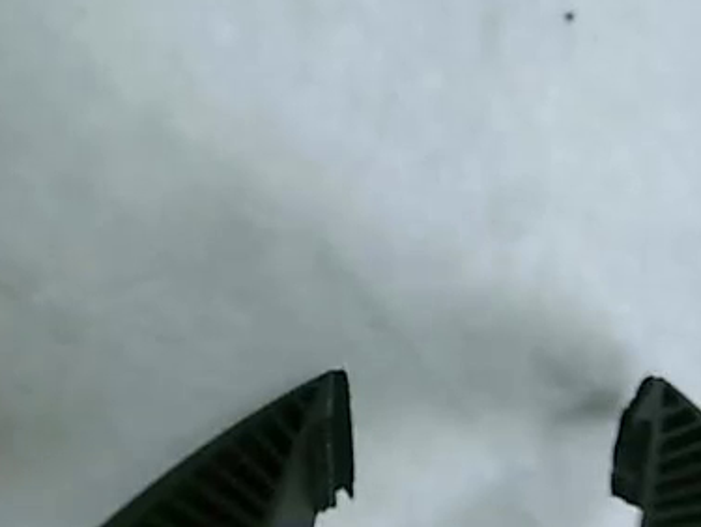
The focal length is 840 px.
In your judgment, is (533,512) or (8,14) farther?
(533,512)

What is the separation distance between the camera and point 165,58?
113mm

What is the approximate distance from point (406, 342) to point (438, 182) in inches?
0.96

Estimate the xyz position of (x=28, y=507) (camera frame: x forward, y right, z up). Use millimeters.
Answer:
(131, -49, -37)

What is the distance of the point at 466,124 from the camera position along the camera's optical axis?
0.382ft

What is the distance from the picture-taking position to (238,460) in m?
0.107

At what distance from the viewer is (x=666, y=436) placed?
0.108 metres

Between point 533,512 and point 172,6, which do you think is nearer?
point 172,6

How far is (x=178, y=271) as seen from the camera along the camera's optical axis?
12.1cm

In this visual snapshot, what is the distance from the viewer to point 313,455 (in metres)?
0.113

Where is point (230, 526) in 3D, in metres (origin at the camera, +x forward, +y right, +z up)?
(0.097, -0.014, -0.030)

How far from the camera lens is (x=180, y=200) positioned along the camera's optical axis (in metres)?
0.118

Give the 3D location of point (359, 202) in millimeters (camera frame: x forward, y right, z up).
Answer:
(119, 1, 9)

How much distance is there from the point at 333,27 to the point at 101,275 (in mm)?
47

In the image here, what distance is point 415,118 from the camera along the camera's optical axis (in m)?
0.116

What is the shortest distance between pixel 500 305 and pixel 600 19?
4.2cm

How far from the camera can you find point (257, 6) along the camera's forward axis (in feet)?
0.366

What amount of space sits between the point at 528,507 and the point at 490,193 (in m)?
0.051

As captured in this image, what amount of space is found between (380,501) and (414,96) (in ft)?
0.206

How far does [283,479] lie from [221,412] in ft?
0.085
